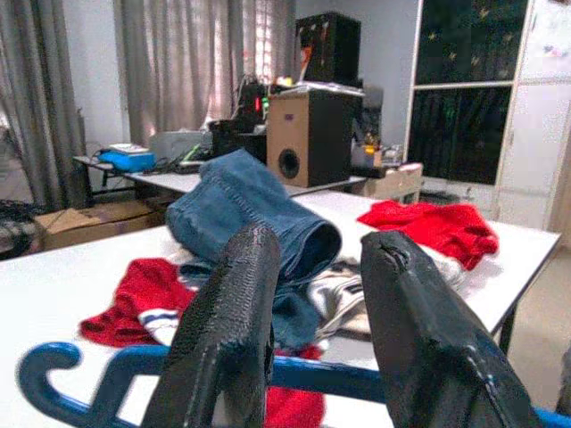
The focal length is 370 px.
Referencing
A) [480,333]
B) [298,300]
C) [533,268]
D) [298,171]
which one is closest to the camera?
[480,333]

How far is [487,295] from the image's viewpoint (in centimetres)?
55.2

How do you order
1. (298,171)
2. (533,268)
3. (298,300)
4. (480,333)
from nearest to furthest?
(480,333) < (298,300) < (533,268) < (298,171)

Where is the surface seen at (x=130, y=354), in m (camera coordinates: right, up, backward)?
(-0.056, -0.050, -0.129)

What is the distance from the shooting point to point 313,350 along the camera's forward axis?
39.3cm

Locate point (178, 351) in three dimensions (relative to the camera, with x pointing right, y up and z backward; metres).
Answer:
(-0.018, -0.023, -0.061)

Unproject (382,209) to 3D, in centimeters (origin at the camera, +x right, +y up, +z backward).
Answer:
(20.7, 0.9, -80.2)

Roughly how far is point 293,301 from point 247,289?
351 millimetres

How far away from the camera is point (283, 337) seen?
37.6 cm

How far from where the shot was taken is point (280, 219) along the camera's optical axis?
1.488 ft

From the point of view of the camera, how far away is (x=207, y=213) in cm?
49.3

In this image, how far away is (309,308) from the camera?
414mm

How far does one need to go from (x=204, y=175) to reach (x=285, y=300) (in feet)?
0.83

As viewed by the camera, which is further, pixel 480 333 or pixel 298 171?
pixel 298 171

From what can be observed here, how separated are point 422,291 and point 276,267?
3.4 centimetres

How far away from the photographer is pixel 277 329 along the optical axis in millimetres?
386

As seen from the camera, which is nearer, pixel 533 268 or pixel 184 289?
pixel 184 289

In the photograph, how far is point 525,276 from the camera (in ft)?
2.02

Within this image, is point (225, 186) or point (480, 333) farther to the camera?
point (225, 186)

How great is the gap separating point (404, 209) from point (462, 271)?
235 millimetres

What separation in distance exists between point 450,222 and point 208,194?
455 mm

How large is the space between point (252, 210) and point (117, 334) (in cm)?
21.7

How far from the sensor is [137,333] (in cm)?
41.9
